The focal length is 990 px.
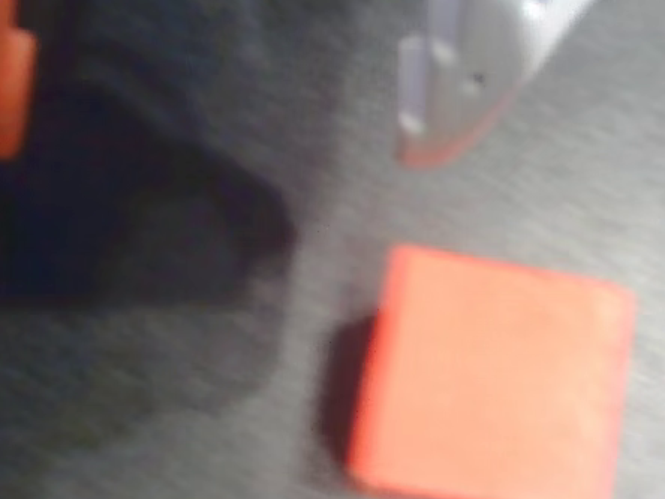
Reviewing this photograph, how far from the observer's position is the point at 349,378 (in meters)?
0.129

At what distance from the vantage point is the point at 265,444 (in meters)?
0.126

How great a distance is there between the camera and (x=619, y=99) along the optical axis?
140mm

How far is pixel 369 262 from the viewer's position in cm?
13.3

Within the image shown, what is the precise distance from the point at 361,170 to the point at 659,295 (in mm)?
45

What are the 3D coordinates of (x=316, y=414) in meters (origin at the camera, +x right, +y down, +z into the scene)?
(-0.002, 0.021, 0.127)

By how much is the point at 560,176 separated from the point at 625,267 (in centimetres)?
1.6

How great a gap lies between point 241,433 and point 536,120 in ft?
0.196

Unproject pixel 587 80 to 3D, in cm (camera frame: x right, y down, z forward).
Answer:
(3.7, -2.5, 14.1)

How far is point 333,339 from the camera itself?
130mm

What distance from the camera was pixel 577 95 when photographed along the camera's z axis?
140 mm

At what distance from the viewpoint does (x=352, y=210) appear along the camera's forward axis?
134 mm

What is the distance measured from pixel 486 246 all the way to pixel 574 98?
1.04 inches

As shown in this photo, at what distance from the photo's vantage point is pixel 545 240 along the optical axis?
0.441 ft
